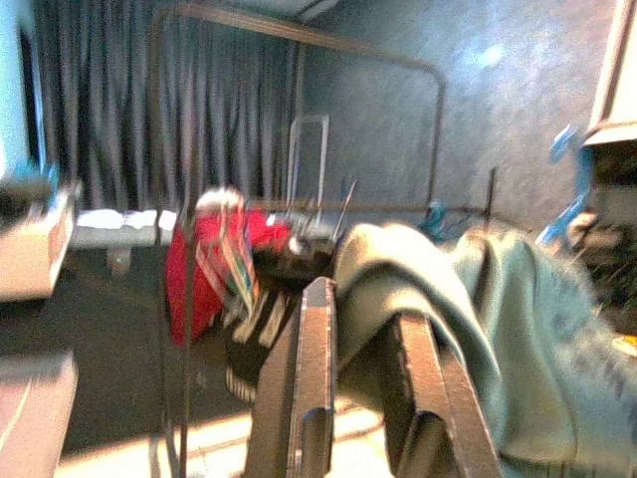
### How far apart, point to point, are the spot at pixel column 358, row 340 and the spot at pixel column 43, row 399? Answer in millimeters.
1091 mm

### What's the range from the camera to the spot at pixel column 16, row 395? Answer in millimeters.
897 mm

### Please tell me whether the spot at pixel column 43, row 399 or the spot at pixel column 382, row 289 is farther from the camera.
the spot at pixel column 43, row 399

### What's the distance to the spot at pixel column 358, row 340 from the camera position? Answer in millimeters.
86 mm

### The spot at pixel column 410, row 432 is how far from the camera? Answer in millimeters.
68 mm

### Is the camera more than 110 mm away from the spot at pixel column 299, row 362? True or false?
false

### Tell me the distance between the camera and the spot at pixel column 399, row 325. Answer in millimeters.
79 mm

